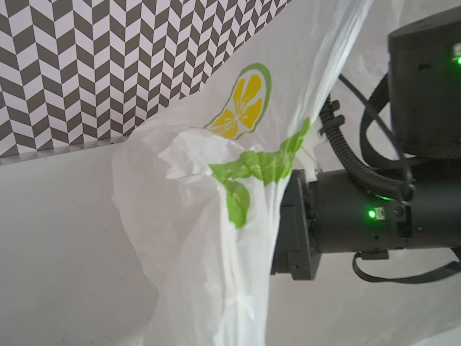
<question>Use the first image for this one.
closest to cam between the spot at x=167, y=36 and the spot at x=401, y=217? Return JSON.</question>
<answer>{"answer": "spot at x=401, y=217"}</answer>
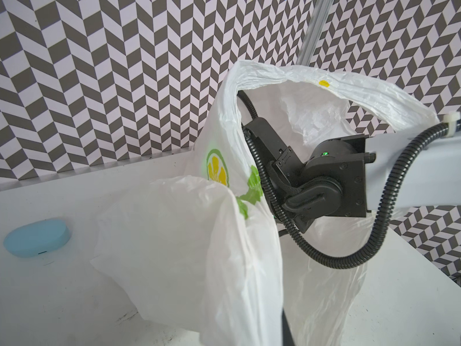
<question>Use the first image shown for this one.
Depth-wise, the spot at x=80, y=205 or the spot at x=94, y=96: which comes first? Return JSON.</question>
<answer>{"answer": "spot at x=80, y=205"}</answer>
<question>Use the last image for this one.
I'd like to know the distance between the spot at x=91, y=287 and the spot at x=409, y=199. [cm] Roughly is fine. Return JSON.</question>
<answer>{"answer_cm": 38}</answer>
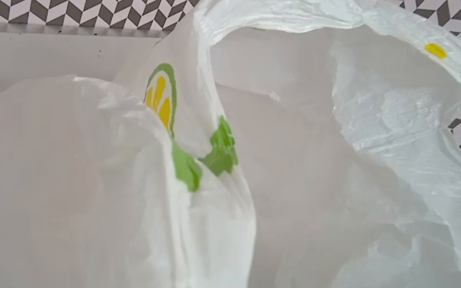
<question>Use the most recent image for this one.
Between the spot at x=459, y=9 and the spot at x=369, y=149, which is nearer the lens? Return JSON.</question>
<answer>{"answer": "spot at x=369, y=149"}</answer>
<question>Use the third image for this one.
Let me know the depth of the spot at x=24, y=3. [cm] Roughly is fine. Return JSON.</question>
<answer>{"answer_cm": 44}</answer>
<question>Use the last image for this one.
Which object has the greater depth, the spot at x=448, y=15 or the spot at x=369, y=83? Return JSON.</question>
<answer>{"answer": "spot at x=448, y=15"}</answer>
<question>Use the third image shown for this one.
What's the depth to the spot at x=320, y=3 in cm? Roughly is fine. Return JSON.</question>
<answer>{"answer_cm": 18}</answer>
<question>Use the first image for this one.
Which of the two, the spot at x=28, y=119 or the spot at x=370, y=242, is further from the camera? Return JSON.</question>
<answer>{"answer": "spot at x=28, y=119"}</answer>
